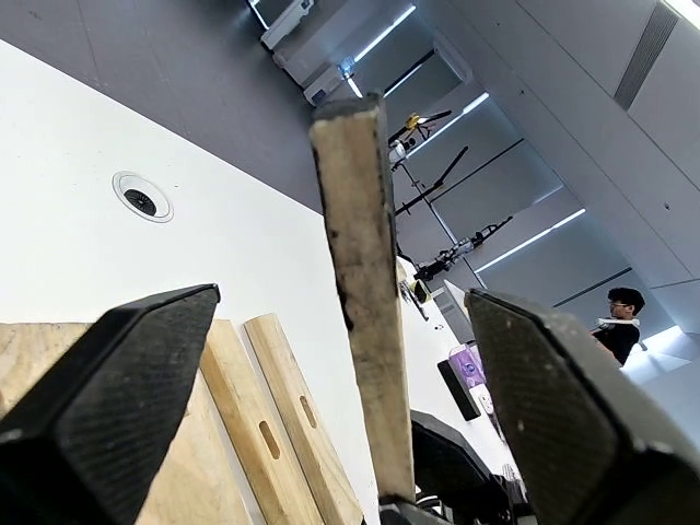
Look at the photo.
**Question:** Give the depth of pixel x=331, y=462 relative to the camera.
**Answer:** About 31.0 centimetres.

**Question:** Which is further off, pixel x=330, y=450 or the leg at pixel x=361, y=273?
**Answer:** Pixel x=330, y=450.

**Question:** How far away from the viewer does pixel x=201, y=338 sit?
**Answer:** About 9.0 centimetres.

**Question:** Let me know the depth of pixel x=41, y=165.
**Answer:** About 24.8 centimetres.

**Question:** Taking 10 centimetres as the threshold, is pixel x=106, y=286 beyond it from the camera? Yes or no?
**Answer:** Yes.

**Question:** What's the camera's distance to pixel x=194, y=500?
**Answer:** About 18.8 centimetres.

